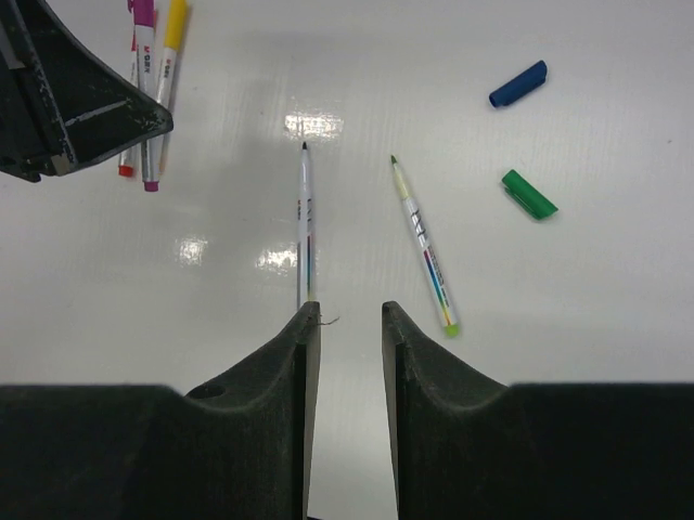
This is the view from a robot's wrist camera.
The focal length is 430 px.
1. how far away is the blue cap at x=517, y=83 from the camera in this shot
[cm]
29.4 cm from the camera.
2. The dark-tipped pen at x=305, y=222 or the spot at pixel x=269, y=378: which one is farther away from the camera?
I think the dark-tipped pen at x=305, y=222.
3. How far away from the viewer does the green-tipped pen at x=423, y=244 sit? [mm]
Looks like 299 mm.
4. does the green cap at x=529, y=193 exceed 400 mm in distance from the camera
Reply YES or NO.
NO
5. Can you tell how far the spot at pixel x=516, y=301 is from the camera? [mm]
Depth: 296 mm.
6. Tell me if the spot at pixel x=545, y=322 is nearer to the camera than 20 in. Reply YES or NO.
YES
